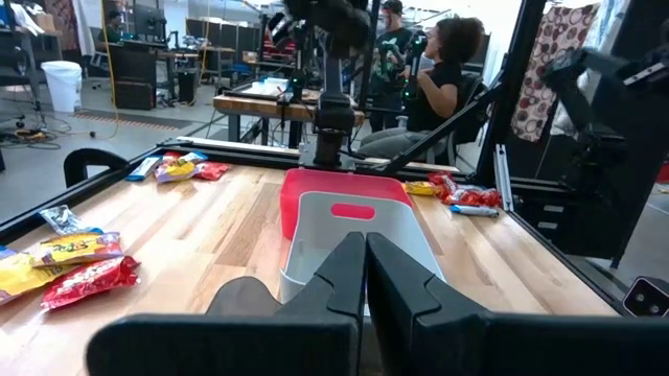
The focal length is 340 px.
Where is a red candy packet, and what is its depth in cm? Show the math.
Location: (456, 194)
Opposite edges: (430, 182), (495, 205)
Span in the image = √((495 - 430)² + (205 - 182)²) = 69 px
Physical span ≈ 13.8 cm
Distance from the camera = focal length × physical span / span in the image = 340 × 13.8 / 69 = 68.0 cm
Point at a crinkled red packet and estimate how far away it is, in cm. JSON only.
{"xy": [108, 275], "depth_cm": 33.5}
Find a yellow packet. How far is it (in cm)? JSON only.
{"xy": [22, 277], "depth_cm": 32.2}
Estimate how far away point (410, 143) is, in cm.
212.7
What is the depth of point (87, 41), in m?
4.758
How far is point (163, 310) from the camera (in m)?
0.324
